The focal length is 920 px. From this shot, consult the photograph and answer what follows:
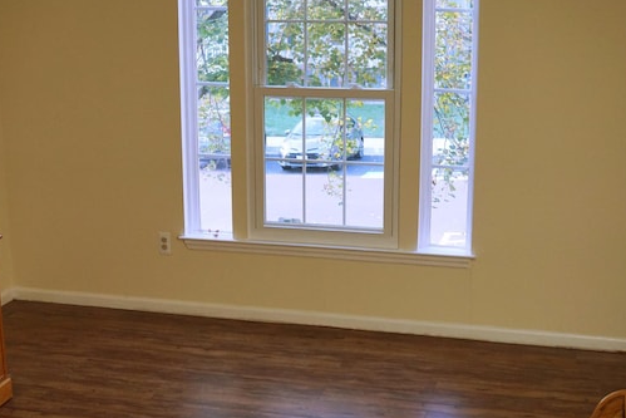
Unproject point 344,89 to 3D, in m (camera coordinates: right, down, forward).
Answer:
(0.15, -0.59, 4.57)

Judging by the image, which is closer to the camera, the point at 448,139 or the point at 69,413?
the point at 69,413

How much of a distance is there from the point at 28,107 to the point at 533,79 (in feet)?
8.68

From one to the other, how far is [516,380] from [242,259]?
5.10 ft

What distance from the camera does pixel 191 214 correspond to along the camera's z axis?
4962 mm

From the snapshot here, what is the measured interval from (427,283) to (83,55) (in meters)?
2.14

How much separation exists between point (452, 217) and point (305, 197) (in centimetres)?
75

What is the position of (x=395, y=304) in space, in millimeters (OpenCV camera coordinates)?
(422, 486, 4731)

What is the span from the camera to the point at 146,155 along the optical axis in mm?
4879

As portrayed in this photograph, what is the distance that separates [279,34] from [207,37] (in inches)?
15.5

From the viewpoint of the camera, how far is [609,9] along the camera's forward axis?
4175 millimetres

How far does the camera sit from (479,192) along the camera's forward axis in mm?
4486

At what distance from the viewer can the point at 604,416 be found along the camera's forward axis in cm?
240

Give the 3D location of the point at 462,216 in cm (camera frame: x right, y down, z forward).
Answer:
(75, 4, 466)

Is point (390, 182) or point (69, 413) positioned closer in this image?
point (69, 413)

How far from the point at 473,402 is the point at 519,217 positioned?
99cm

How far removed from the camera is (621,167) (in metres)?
4.31

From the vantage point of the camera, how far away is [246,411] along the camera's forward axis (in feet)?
12.6

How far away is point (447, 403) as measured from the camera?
3.93 meters

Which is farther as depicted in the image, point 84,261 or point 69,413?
point 84,261

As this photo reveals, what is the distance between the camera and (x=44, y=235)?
5133 millimetres
